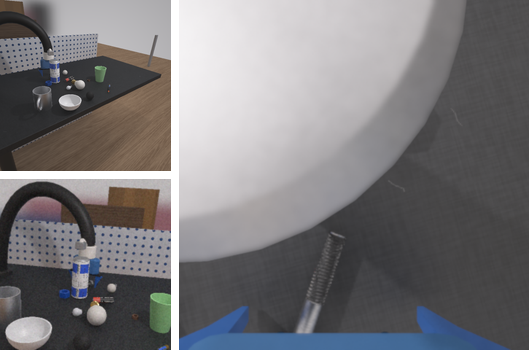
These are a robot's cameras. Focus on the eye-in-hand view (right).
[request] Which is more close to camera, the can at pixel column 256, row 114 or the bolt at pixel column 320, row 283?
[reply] the can
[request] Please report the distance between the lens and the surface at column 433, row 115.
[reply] 162 millimeters
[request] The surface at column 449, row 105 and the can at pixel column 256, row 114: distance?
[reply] 158 millimeters
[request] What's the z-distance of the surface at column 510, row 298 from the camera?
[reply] 162 millimeters
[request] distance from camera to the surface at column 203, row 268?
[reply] 146 millimeters
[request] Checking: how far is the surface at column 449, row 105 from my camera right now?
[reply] 163 millimeters
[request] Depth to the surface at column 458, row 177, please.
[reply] 162 millimeters
